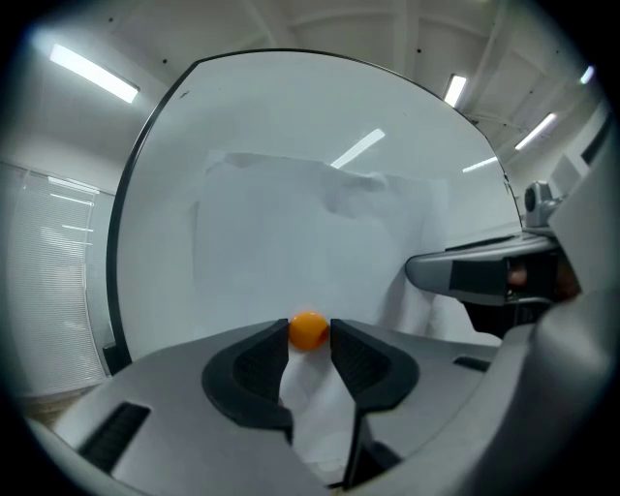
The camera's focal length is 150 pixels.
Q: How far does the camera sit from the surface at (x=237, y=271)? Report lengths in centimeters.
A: The surface at (x=237, y=271) sits about 10.7 cm away.
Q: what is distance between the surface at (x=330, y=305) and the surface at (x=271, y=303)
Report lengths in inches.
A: Close to 1.8 in.
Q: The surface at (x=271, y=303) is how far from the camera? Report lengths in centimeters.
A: The surface at (x=271, y=303) sits about 10.6 cm away.
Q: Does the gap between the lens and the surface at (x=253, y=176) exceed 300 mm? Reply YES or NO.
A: NO.
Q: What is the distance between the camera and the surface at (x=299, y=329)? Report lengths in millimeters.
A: It's about 101 mm away.
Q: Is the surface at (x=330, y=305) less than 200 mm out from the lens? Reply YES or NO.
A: YES.
